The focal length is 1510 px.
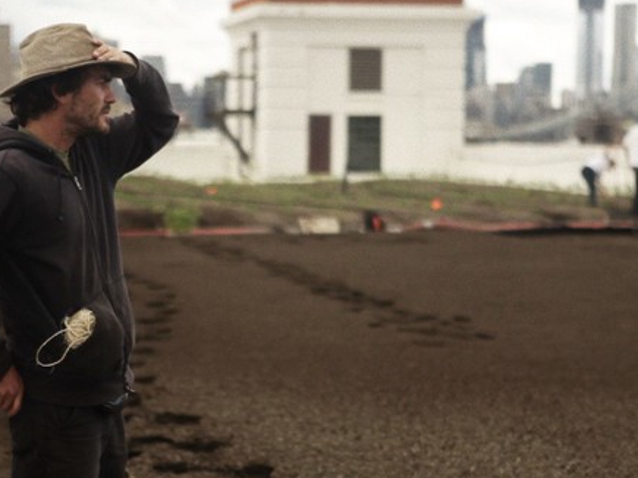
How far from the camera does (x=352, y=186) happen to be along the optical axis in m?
39.3

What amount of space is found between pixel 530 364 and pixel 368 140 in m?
36.5

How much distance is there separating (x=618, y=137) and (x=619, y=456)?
3542 cm

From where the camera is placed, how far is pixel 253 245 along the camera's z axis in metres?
22.2

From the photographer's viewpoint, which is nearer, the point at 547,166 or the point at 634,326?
the point at 634,326

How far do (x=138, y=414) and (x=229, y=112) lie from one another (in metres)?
39.1

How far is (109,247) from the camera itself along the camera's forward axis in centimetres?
449

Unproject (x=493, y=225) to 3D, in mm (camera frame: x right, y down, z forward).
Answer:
(3014, -241, 26298)

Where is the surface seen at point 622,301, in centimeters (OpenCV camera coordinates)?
(286, 59, 1438)

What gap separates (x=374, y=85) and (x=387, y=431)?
39.0 metres

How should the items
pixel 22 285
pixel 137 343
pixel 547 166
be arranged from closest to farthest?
pixel 22 285
pixel 137 343
pixel 547 166

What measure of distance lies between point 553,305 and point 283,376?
4751 millimetres

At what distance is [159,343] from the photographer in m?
11.6

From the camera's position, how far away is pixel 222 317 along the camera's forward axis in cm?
1328

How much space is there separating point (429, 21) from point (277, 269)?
29.8 metres

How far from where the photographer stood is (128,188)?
3408 cm

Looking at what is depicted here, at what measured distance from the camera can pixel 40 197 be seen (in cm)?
414

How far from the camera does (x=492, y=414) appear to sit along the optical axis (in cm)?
861

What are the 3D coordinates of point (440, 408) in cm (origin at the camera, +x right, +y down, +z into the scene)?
(70, 98, 881)

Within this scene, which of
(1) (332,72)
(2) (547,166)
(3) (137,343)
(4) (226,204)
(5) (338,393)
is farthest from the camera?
(1) (332,72)

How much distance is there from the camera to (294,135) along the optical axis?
151ft

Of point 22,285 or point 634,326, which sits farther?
point 634,326

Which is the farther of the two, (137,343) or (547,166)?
(547,166)
